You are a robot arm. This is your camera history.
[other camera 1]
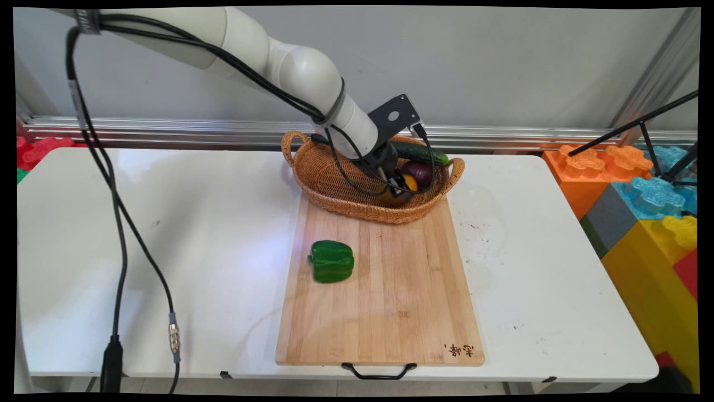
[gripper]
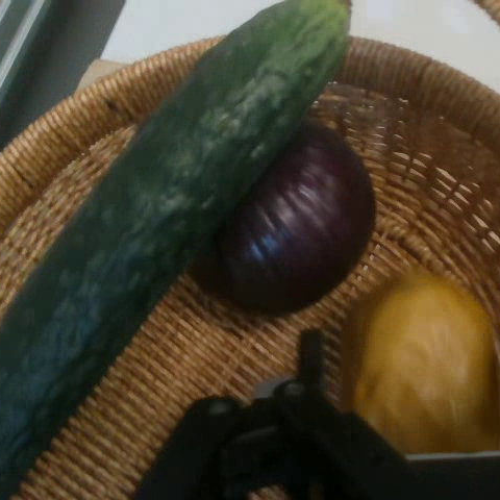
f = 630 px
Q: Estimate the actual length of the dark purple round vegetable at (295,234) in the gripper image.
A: 7.4 cm
